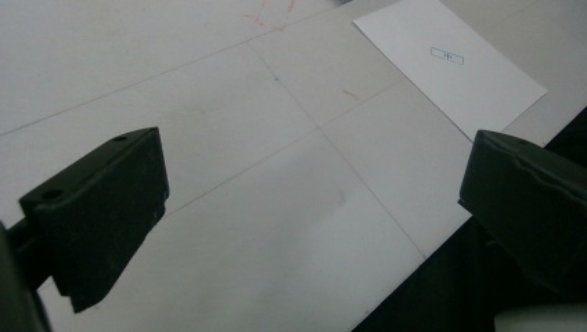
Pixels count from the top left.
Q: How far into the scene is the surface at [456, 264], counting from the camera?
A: Close to 18.2 centimeters.
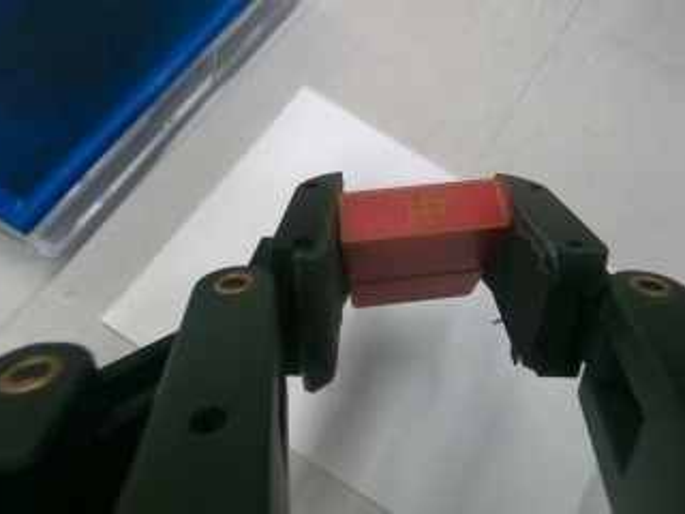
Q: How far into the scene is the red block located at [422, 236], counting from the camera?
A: Close to 7.8 centimeters.
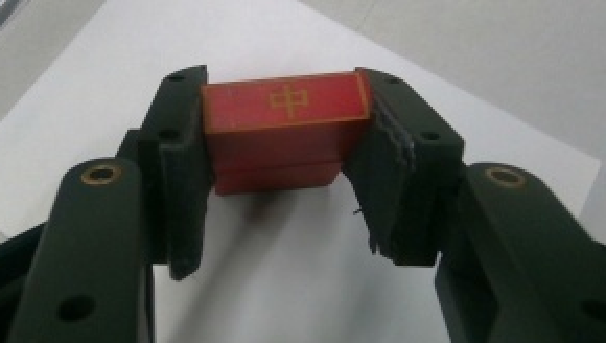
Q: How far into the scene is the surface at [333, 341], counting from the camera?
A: Close to 11.6 centimeters.
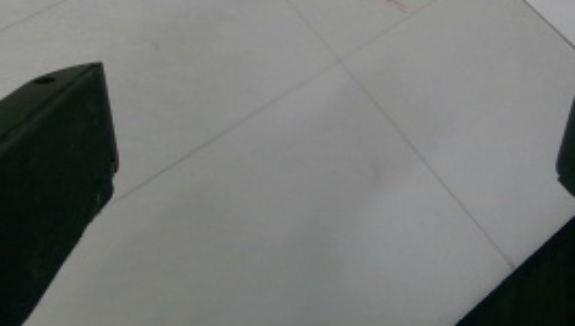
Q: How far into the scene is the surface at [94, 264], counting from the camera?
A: Close to 17.1 centimeters.
